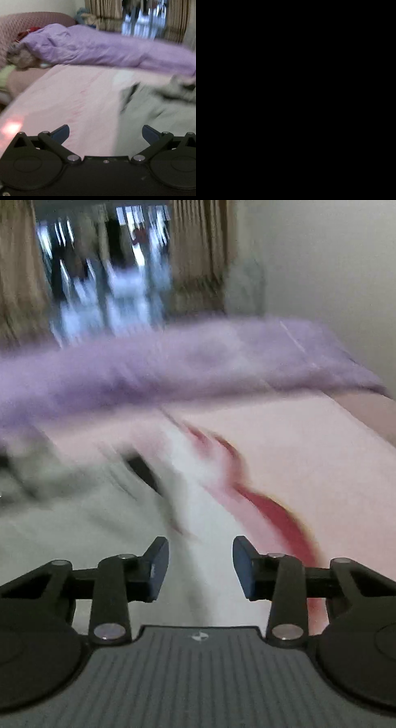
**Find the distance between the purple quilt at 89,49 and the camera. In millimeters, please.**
623 millimeters

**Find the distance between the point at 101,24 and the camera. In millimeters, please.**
2041 millimeters

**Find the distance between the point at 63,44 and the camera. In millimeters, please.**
710 millimeters

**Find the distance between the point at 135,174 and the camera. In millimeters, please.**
44 millimeters

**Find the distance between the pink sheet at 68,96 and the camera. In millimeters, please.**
392 millimeters

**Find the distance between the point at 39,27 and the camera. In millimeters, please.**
840 millimeters

